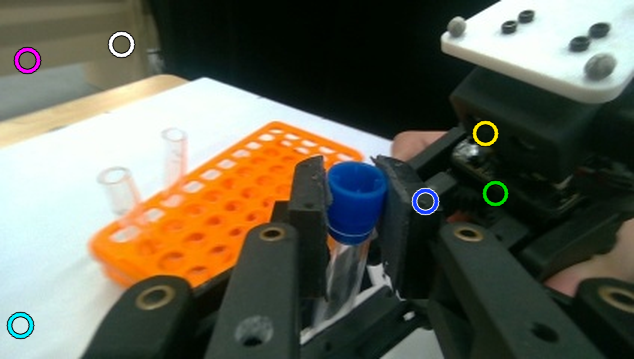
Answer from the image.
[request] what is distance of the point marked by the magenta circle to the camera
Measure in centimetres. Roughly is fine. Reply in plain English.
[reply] The camera is separated from the point marked by the magenta circle by 131cm.
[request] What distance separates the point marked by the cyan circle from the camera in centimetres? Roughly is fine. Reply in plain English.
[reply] From the lens, the point marked by the cyan circle is about 22cm away.
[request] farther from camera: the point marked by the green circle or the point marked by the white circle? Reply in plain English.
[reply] Between the point marked by the green circle and the point marked by the white circle, the object deeper in the scene is the point marked by the white circle.
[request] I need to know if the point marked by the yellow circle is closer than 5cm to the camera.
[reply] nope
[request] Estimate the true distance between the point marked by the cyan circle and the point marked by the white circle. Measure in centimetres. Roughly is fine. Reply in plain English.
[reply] The direct distance between the point marked by the cyan circle and the point marked by the white circle works out to 174cm.
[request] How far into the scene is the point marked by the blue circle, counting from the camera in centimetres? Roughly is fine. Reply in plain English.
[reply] The point marked by the blue circle is at a depth of 8cm.
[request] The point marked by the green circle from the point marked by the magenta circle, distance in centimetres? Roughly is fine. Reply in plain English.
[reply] Between the point marked by the green circle and the point marked by the magenta circle, the distance is 178cm.
